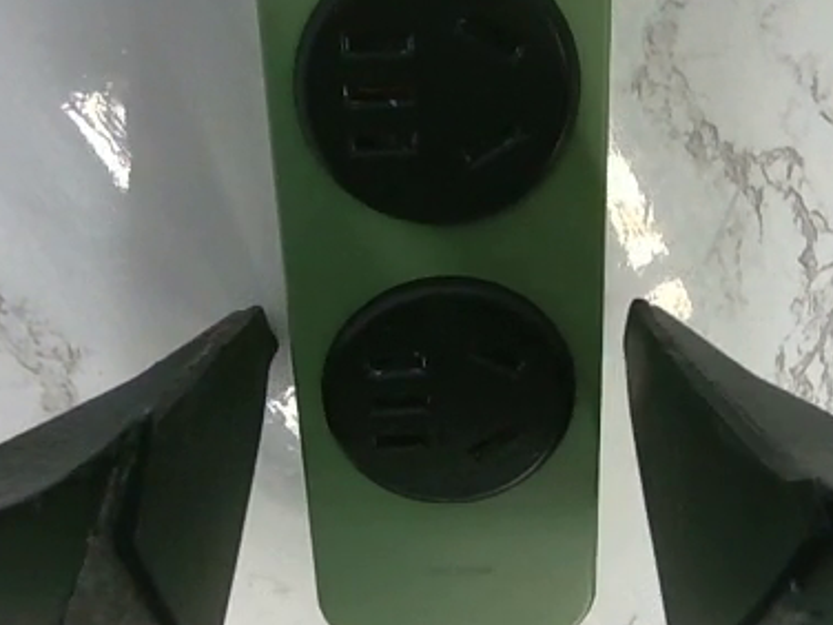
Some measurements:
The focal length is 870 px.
The green power strip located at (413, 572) has a depth from the camera of 0.138 m.
The lateral shift required before the jaws line up with the green power strip is 0.005 m to the left.
